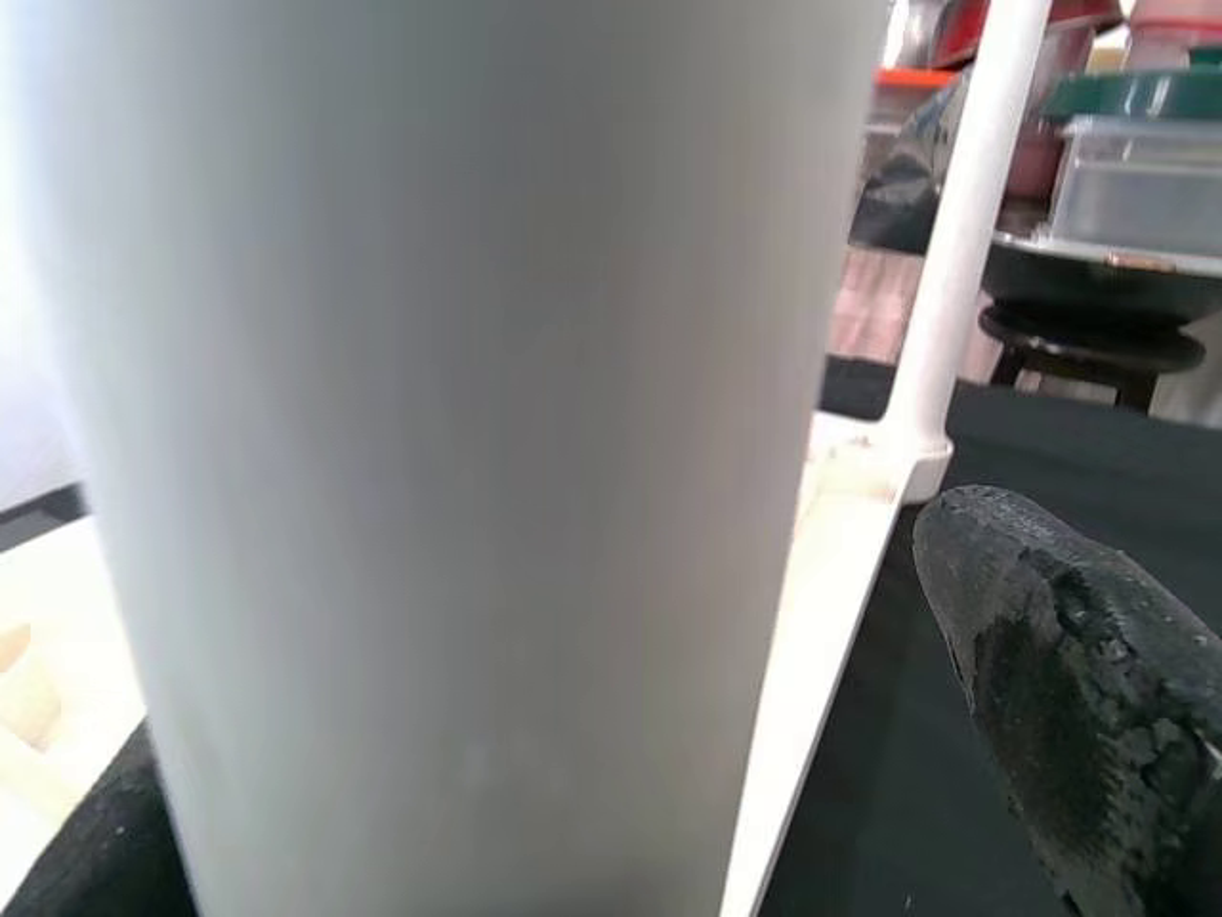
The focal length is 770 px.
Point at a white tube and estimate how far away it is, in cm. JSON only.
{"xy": [944, 310], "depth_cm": 48.0}
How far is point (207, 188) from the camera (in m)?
0.044
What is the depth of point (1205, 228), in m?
0.801
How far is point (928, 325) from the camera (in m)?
0.488
